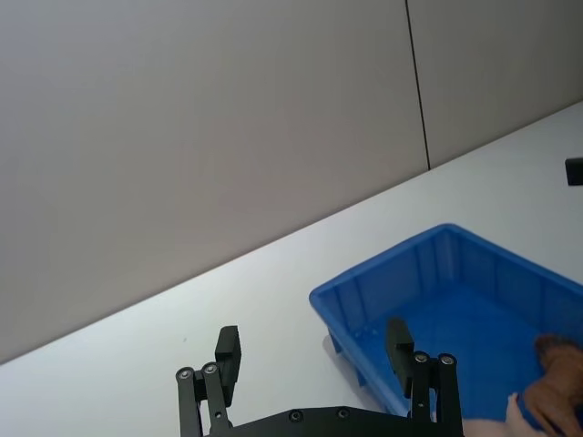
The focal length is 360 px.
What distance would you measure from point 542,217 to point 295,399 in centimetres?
39.7

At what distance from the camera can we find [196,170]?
1.780 ft

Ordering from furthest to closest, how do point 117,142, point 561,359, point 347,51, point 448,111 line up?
point 448,111
point 347,51
point 117,142
point 561,359

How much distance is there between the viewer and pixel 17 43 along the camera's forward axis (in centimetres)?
41.3

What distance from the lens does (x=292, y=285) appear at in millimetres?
490

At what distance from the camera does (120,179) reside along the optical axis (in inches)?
19.85

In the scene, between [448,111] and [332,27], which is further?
[448,111]

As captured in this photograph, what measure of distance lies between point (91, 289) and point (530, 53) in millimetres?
909

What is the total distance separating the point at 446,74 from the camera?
0.654 metres

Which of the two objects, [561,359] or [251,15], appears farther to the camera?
[251,15]

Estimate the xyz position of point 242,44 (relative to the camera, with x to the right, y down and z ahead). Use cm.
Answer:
(-6.8, -24.9, 50.5)

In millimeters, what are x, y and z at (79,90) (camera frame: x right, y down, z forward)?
(-267, -164, 450)

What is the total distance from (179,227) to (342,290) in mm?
305

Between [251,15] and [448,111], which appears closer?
[251,15]

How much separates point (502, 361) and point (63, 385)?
1.625 ft

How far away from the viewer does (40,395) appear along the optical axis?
434mm

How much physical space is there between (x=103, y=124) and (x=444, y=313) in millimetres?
479

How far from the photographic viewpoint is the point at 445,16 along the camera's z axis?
610 millimetres

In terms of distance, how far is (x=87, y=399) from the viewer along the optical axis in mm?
413

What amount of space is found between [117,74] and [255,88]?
0.187 m

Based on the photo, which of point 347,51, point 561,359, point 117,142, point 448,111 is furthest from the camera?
point 448,111

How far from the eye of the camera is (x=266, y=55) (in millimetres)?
522

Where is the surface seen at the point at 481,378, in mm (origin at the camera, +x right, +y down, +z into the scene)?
(169, 141, 315)
